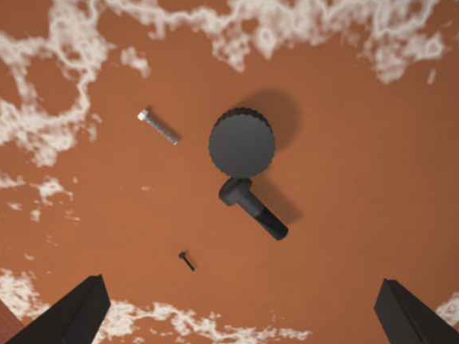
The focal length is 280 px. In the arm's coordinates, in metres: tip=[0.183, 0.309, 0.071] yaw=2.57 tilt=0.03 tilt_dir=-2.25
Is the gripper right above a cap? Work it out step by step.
Cap: at (242, 143)
Where the gripper would land: (243, 155)
Error right in the picture ~ -0.001 m
Error up in the picture ~ 0.010 m
Picture right, in the arm's axes = (cos(yaw), sin(yaw)) = (cos(2.57), sin(2.57)) = (-0.841, 0.541)
Picture up, in the arm's axes = (-sin(yaw), cos(yaw)) = (-0.541, -0.841)
Move = error right * picture right + error up * picture up = -0.001 * (-0.841, 0.541) + 0.010 * (-0.541, -0.841) = (-0.005, -0.009) m
Target = tip + move = (0.183, 0.309) + (-0.005, -0.009) = (0.178, 0.300) m
Distance to move = sqrt((-0.005)**2 + (-0.009)**2) = 0.010 m
Lined up (within 0.02 m)? 0.010 < 0.02, so yes
